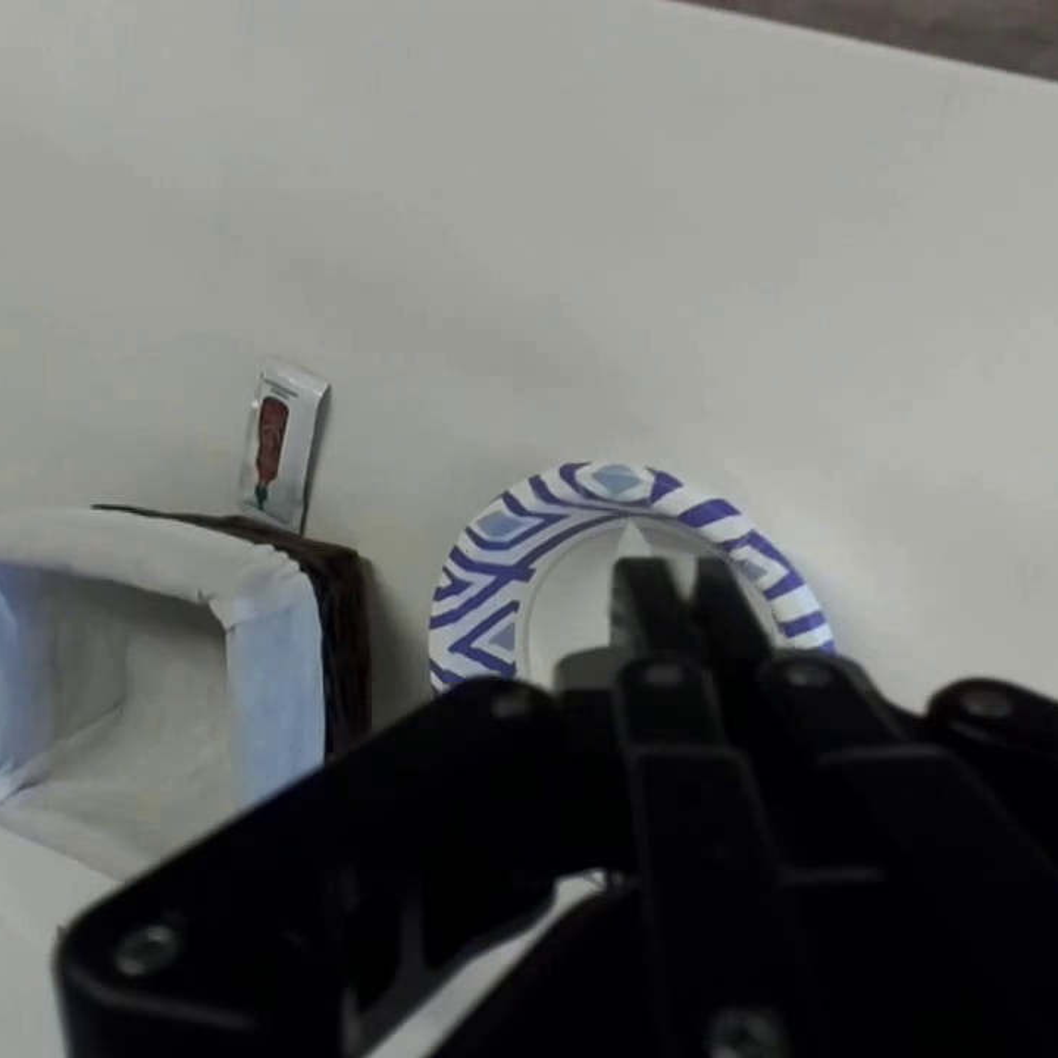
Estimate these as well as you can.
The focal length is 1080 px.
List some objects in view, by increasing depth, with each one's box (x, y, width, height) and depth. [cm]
blue patterned paper plate: [429, 463, 404, 228], 39.1 cm
ketchup packet: [240, 361, 88, 172], 46.9 cm

